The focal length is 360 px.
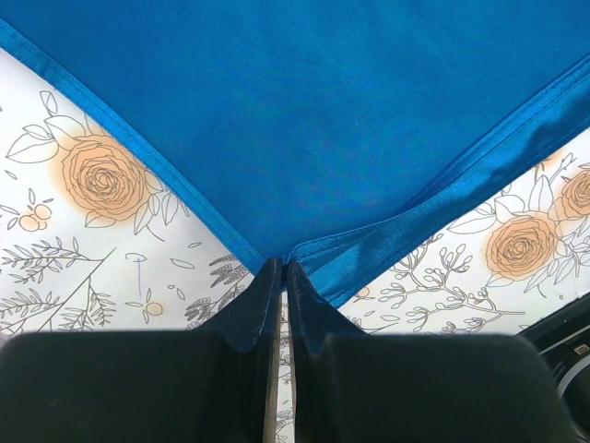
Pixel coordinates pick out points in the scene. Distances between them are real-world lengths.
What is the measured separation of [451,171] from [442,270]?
0.058 m

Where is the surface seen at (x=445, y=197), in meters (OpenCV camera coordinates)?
(0.079, -0.014, 0.181)

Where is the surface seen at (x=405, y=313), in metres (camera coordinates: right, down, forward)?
(0.069, 0.052, 0.212)

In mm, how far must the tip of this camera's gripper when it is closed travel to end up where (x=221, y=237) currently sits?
48

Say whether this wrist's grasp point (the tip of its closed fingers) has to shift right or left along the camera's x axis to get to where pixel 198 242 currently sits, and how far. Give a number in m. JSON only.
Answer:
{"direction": "left", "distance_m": 0.045}

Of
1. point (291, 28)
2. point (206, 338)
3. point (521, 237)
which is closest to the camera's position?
point (206, 338)

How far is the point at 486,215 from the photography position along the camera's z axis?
0.188 metres

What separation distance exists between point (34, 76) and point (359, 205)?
0.518 ft

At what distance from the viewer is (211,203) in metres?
0.177

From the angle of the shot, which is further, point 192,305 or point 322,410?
point 192,305

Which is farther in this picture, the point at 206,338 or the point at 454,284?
the point at 454,284

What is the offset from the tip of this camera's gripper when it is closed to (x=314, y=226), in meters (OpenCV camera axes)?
(0.015, -0.017, 0.034)

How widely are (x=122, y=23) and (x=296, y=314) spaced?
138mm

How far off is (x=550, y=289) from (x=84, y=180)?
0.261 metres

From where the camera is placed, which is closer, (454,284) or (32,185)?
(32,185)

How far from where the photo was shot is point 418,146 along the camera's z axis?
0.170 m

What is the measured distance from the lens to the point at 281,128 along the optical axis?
164mm

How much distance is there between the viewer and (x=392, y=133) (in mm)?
167

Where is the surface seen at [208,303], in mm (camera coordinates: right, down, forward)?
(-45, 44, 204)

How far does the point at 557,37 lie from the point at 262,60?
127 mm

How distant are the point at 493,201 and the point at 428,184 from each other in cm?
3.8

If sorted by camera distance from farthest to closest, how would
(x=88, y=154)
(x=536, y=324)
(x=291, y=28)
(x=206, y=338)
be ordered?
1. (x=536, y=324)
2. (x=88, y=154)
3. (x=291, y=28)
4. (x=206, y=338)

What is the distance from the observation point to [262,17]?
0.147 meters

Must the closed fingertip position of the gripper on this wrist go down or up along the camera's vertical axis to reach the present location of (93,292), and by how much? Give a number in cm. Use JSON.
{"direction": "down", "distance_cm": 1.9}

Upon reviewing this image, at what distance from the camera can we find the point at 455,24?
151 mm

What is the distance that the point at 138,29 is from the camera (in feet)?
0.482

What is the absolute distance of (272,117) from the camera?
162 millimetres
